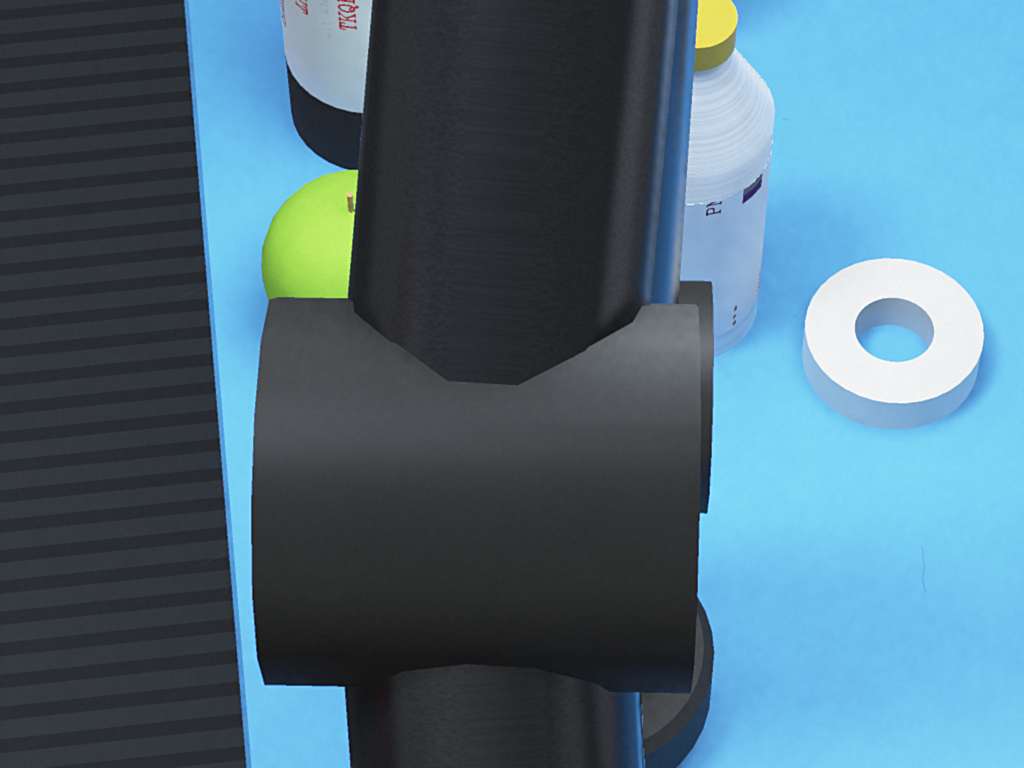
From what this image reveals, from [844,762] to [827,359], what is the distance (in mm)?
171

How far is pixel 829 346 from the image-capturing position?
1304 millimetres

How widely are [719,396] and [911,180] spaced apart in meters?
0.139

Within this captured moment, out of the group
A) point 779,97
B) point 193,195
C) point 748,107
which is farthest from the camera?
point 193,195

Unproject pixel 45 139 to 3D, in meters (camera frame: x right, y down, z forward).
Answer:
(-0.312, -0.164, 2.189)

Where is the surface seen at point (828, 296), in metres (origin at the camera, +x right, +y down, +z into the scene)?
(0.127, -0.035, 1.318)

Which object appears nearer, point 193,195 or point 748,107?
point 748,107

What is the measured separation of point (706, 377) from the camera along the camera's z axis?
3.401 ft

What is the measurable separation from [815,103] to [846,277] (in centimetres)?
10.9

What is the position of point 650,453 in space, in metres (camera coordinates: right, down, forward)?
(0.026, 0.013, 0.609)

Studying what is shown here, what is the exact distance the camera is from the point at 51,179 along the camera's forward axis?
7.119ft

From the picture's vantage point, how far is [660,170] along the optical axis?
63.7 centimetres

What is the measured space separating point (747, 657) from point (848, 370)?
129mm

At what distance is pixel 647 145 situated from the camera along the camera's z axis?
0.626 m

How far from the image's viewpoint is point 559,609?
614mm

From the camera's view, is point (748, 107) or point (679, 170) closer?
point (679, 170)

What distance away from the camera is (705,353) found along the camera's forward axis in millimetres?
1038

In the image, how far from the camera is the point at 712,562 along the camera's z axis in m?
1.269

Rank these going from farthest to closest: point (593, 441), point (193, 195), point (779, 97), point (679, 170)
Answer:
point (193, 195) → point (779, 97) → point (679, 170) → point (593, 441)

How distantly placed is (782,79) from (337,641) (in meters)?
0.820

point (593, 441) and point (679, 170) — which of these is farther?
point (679, 170)

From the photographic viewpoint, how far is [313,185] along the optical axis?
129.6cm

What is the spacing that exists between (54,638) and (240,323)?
2.225ft
